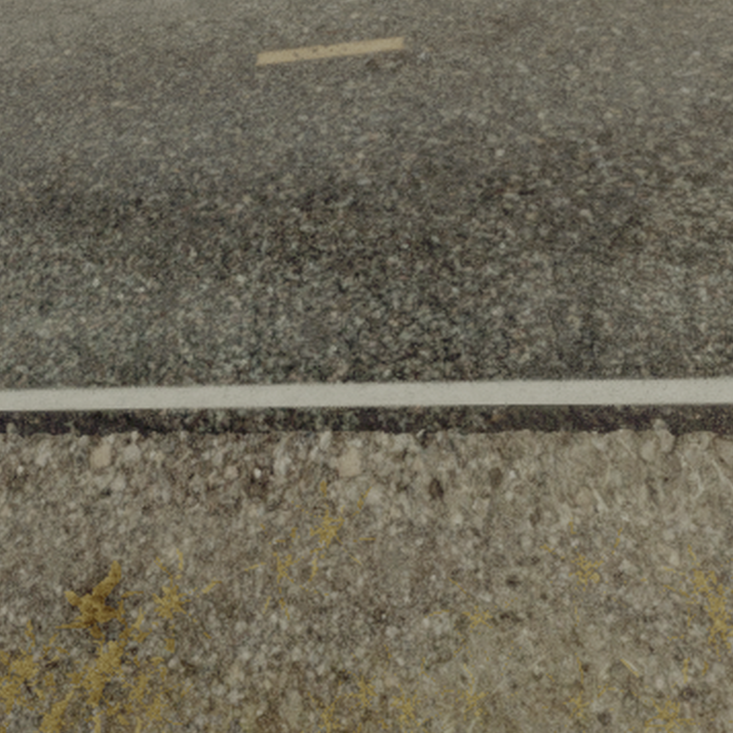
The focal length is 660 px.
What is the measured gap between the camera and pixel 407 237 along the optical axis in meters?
5.30

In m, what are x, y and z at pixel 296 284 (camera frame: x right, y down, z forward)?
(-0.57, -0.70, 5.32)

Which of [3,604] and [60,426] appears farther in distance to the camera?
[60,426]

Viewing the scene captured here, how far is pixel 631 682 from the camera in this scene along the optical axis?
13.5ft

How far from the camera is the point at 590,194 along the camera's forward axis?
516cm

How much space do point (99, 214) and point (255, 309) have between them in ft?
6.43

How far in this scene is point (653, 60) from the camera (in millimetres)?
5551

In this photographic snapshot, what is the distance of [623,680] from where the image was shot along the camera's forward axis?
13.5 feet

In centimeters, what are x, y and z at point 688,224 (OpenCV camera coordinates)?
(244, -110, 493)

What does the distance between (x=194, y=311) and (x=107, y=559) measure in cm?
195

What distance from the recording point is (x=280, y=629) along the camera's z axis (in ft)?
14.9

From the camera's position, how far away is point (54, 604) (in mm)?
4848

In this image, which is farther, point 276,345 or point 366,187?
point 366,187

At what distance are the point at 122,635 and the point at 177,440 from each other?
1.34 meters

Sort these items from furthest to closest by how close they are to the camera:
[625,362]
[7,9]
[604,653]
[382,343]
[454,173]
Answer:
[7,9]
[454,173]
[382,343]
[625,362]
[604,653]

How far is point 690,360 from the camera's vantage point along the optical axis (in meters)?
4.59

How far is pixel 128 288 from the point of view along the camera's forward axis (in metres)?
5.59

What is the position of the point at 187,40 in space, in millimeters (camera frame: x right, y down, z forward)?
(-1953, -3584, 6738)

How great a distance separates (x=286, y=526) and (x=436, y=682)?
1363 millimetres

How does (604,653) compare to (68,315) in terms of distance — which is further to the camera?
(68,315)

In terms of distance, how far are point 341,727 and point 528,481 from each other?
1.90m

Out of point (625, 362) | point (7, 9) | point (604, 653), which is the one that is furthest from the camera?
point (7, 9)

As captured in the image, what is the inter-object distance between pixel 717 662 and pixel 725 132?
3830 mm
